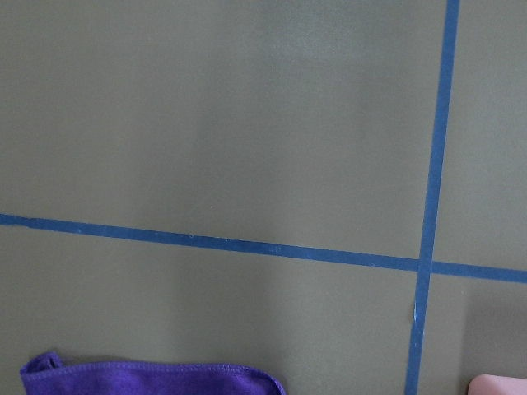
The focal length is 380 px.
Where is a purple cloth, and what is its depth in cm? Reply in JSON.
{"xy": [44, 376], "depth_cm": 31.6}
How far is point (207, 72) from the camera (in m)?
0.319
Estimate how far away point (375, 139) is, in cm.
31.0
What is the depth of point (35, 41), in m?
0.330
